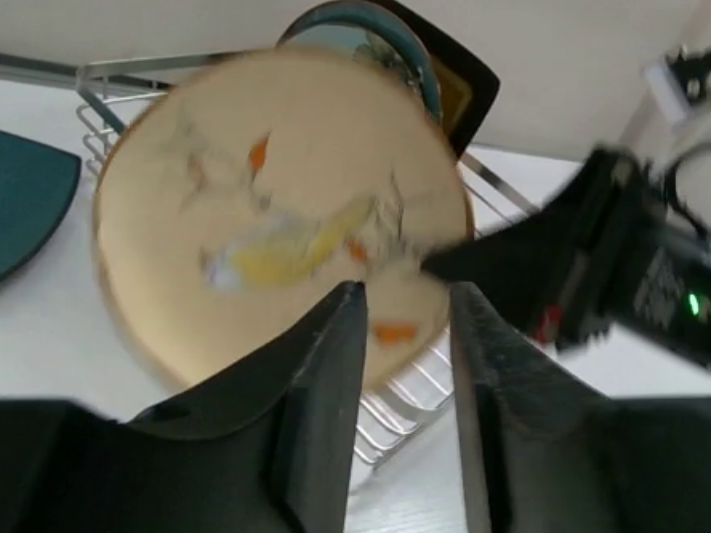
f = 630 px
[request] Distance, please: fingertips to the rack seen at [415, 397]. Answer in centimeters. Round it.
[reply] 40 cm away.
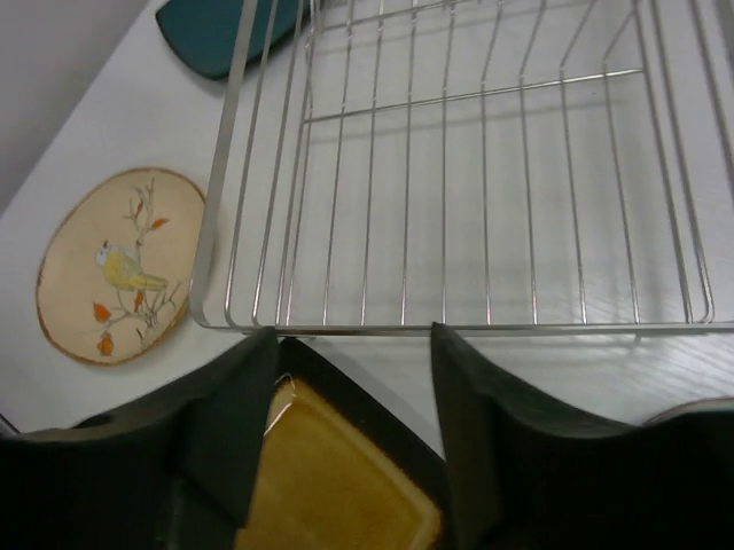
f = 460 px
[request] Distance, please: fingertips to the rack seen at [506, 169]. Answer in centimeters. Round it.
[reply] 27 cm away.
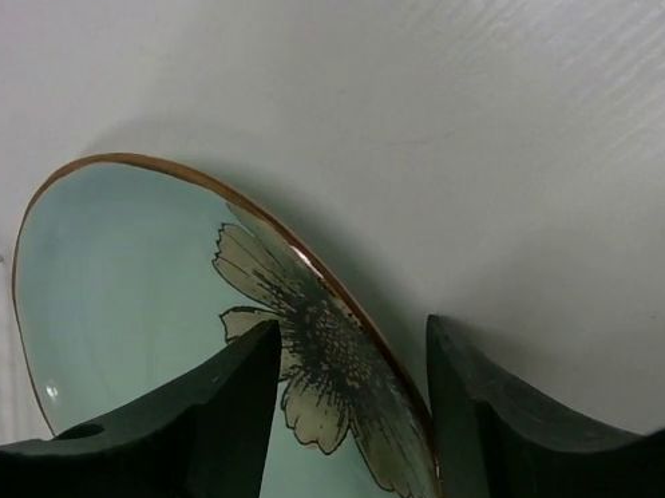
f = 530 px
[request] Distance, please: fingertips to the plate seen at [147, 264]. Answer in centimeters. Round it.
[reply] 8 cm away.
